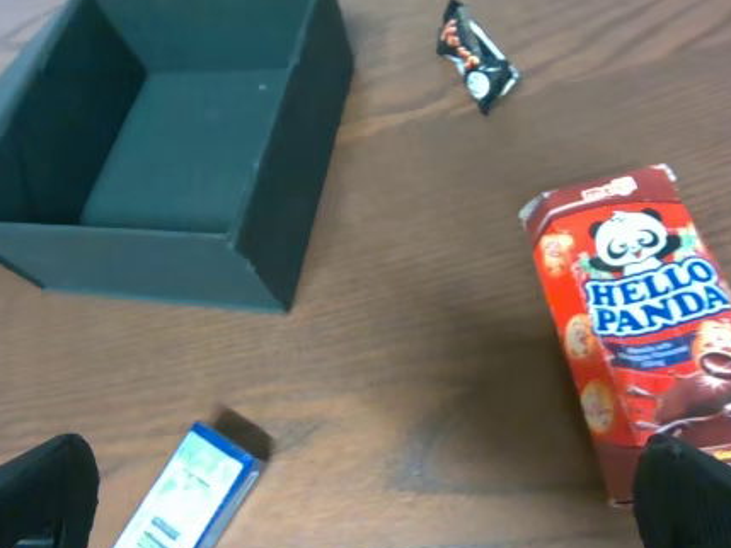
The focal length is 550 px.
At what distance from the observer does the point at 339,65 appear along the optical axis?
37.1cm

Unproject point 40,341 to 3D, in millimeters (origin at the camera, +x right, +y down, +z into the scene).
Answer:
(-206, 43, 348)

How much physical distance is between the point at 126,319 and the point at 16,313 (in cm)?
8.6

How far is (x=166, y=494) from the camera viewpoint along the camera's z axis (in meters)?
0.261

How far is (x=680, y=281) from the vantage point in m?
0.231

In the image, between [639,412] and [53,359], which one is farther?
[53,359]

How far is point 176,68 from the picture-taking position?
0.434 m

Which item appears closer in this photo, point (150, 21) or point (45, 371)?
point (45, 371)

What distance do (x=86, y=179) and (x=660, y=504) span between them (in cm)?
40.5

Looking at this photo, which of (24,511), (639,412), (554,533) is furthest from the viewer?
(554,533)

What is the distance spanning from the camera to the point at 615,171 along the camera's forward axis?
315 mm

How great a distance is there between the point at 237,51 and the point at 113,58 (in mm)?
93

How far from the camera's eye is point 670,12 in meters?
0.361

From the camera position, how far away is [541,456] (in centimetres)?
25.5

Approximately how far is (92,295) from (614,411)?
12.18 inches

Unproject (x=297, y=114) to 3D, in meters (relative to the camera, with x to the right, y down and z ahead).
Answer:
(-0.038, -0.088, 0.306)

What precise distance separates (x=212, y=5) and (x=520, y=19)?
214 mm

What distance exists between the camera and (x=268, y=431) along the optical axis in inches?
11.36

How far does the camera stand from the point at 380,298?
310 millimetres

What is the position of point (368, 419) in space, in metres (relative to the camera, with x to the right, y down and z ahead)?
(0.002, 0.074, 0.280)

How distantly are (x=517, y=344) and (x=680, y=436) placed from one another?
0.289 ft

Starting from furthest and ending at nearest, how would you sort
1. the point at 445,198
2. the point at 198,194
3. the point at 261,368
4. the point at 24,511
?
the point at 198,194 > the point at 445,198 > the point at 261,368 > the point at 24,511
